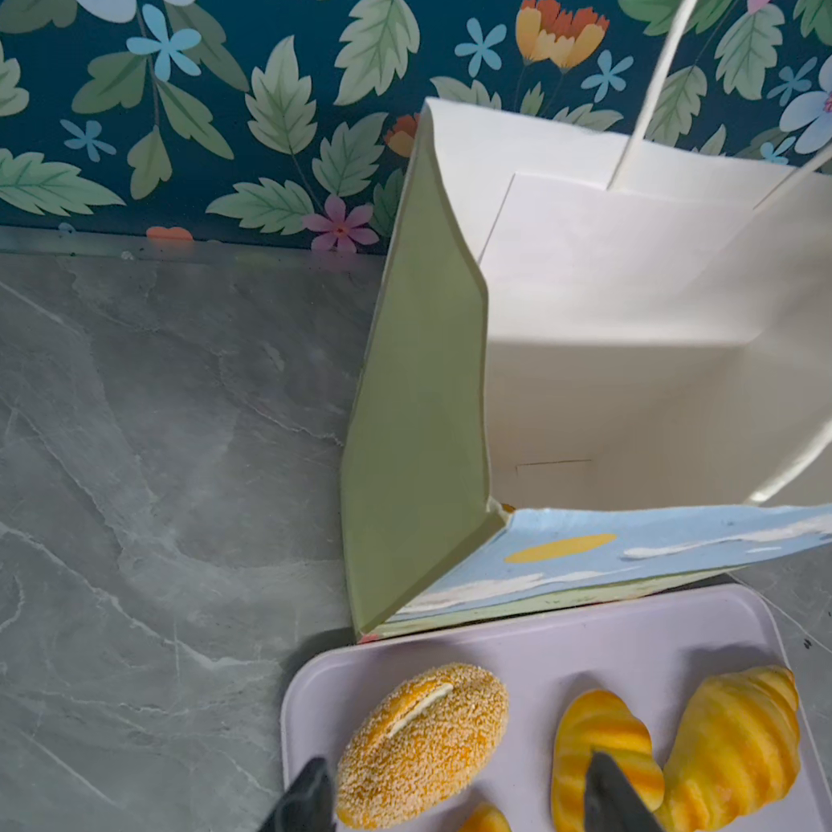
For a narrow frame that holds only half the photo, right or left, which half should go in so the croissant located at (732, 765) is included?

Right.

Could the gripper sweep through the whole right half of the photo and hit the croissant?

Yes.

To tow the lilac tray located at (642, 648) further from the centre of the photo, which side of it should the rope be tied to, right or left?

Right.

